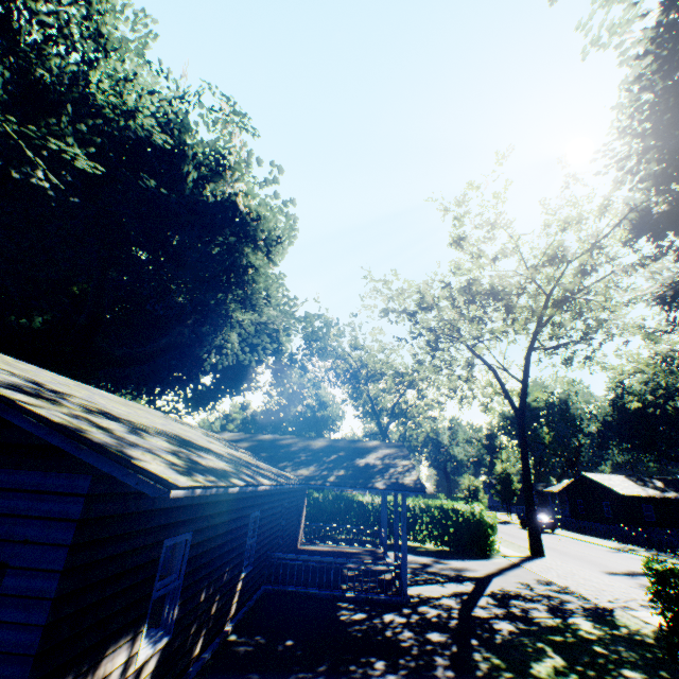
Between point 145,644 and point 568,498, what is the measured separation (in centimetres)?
5645

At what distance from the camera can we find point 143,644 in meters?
5.43

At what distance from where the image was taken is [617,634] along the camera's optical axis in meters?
10.2

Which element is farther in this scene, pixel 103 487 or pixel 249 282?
pixel 249 282

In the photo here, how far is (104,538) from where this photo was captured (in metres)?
4.14

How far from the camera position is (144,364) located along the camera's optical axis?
2095cm

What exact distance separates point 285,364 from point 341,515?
11728mm

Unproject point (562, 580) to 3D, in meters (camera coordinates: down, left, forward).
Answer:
(11.55, -10.69, 16.25)

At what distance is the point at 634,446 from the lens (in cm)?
5328

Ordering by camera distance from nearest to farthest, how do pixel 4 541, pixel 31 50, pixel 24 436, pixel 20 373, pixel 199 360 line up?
pixel 4 541
pixel 24 436
pixel 20 373
pixel 31 50
pixel 199 360

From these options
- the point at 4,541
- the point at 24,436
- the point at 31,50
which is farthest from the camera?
the point at 31,50

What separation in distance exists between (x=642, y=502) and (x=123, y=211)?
53.9m

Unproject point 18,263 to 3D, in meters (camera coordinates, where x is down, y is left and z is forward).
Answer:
(-3.76, 15.89, 16.81)

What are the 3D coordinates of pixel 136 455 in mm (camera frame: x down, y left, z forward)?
(1255, 2195, 3668)

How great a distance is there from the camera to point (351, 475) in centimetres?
1335

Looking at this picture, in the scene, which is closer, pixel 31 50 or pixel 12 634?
pixel 12 634

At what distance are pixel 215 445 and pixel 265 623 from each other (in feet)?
16.4

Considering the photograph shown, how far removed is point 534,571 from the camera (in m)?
18.0

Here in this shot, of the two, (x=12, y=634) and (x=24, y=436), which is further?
(x=24, y=436)

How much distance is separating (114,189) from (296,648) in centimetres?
1933

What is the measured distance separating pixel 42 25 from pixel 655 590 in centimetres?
2713

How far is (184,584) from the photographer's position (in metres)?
6.19

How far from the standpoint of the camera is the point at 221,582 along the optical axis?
7984mm
